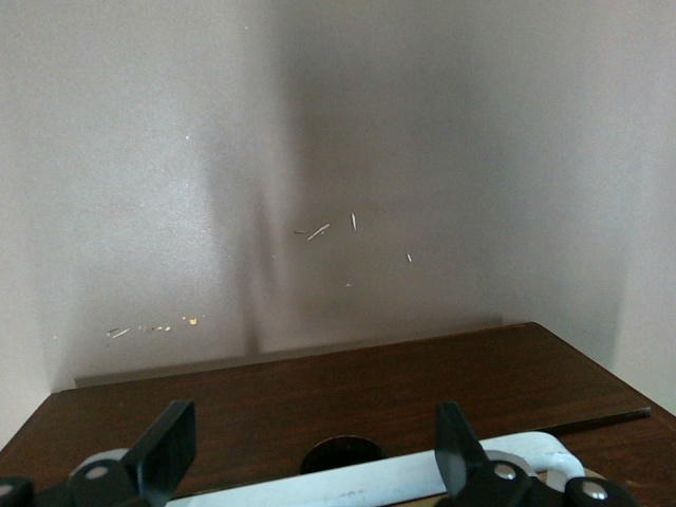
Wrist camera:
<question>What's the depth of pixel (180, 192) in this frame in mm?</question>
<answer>248 millimetres</answer>
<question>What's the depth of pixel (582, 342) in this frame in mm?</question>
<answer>337 millimetres</answer>
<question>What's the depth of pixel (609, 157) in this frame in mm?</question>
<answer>293 millimetres</answer>
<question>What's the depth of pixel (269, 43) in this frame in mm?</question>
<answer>234 millimetres</answer>
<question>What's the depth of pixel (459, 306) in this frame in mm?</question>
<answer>307 millimetres</answer>
